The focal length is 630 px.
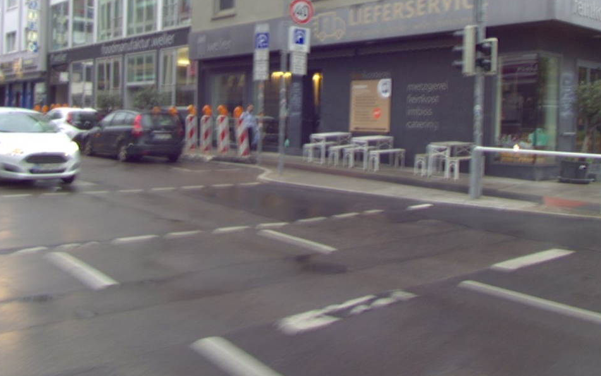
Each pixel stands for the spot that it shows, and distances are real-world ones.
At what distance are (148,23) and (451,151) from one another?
1809 centimetres

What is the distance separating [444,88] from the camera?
53.4 feet

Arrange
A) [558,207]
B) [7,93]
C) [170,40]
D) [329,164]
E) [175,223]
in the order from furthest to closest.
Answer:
1. [7,93]
2. [170,40]
3. [329,164]
4. [558,207]
5. [175,223]

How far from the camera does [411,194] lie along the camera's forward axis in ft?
39.9

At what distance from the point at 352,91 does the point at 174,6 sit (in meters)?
10.4

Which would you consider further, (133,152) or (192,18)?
(192,18)

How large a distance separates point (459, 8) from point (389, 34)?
2068 millimetres

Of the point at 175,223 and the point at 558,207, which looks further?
the point at 558,207

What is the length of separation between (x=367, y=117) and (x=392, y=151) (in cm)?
190

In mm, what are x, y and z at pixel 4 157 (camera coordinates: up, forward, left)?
(519, 11068, 5387)

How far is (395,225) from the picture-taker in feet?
29.6

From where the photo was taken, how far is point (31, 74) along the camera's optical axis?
3573cm

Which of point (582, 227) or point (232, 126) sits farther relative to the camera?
point (232, 126)

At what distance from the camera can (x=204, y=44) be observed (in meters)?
22.4

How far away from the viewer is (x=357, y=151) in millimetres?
17032

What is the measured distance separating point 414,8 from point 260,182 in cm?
612

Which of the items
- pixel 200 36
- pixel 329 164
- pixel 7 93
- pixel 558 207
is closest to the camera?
pixel 558 207

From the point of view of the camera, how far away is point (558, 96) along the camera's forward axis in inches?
603

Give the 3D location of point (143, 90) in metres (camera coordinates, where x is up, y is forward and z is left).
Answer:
(3.86, 25.34, 6.52)

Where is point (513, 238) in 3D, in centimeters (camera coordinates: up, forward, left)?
(-61, 844, -275)

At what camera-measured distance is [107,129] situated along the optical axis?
18.8 meters

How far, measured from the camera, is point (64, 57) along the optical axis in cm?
3329

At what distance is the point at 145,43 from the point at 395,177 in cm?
1592
